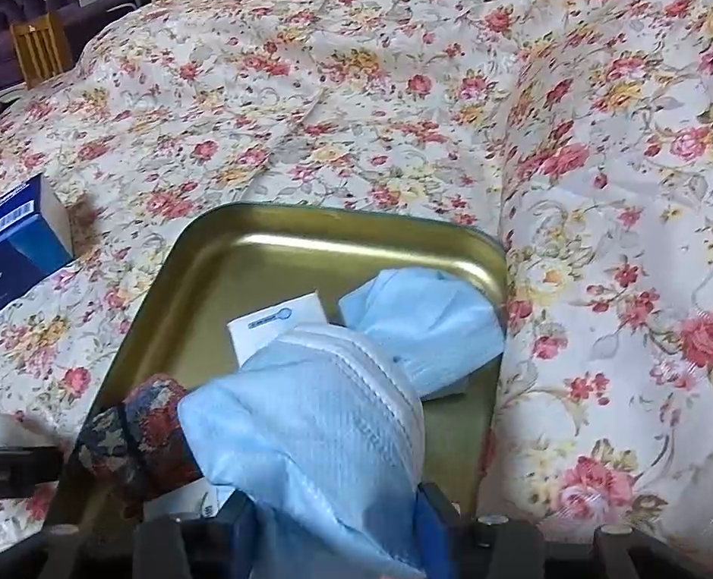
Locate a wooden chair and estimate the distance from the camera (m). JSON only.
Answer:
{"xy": [42, 49], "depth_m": 1.123}

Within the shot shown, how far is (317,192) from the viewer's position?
16.96 inches

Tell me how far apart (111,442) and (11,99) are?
158.5 centimetres

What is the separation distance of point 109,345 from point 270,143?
23.8cm

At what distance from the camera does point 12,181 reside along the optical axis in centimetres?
58.6

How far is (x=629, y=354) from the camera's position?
20.4 centimetres

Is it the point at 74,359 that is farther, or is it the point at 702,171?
the point at 74,359

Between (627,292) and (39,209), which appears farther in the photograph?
(39,209)

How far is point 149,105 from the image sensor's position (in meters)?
0.64

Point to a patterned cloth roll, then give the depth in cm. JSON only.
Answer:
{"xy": [145, 434], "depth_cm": 24.8}

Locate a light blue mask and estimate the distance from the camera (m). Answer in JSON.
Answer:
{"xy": [426, 328], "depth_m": 0.266}

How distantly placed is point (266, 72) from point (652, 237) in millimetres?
496

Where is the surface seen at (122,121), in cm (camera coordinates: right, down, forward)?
(-28.0, -21.0, 62.6)

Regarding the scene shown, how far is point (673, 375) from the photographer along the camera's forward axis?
0.602ft

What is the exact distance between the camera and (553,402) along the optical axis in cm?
20.9

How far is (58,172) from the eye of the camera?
0.58m

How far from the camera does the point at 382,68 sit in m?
0.54

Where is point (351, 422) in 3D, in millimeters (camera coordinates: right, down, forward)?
(-1, 31, 128)

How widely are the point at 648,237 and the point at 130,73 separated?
0.63 meters

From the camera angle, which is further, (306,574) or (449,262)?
(449,262)
